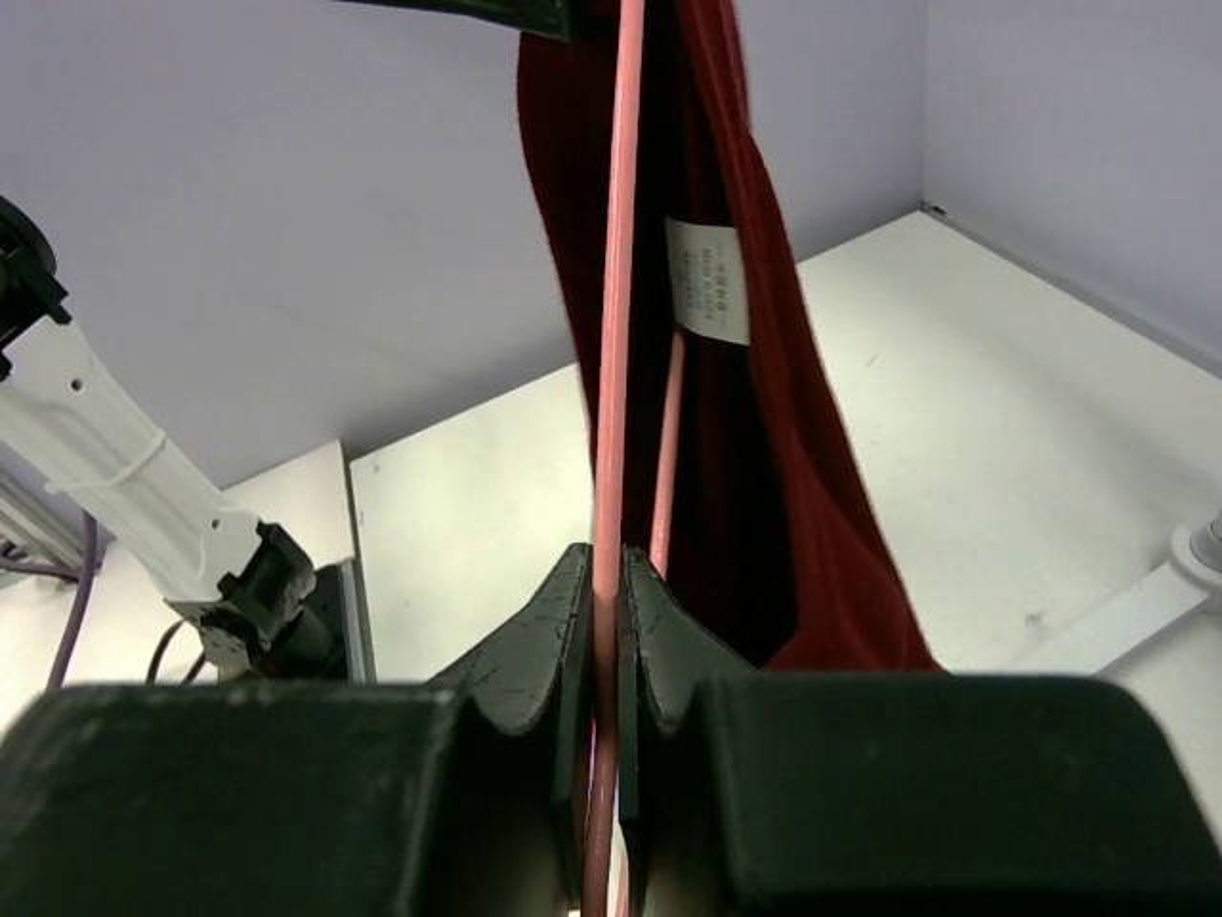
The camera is 46.9 centimeters above the tabletop.
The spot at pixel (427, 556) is 0.0 centimeters above the tabletop.
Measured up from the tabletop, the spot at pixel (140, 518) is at 21.1 centimeters.
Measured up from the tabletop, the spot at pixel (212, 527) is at 17.8 centimeters.
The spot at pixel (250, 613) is 12.5 centimeters above the tabletop.
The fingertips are 35.5 centimeters off the tabletop.
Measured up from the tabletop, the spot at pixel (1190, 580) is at 2.4 centimeters.
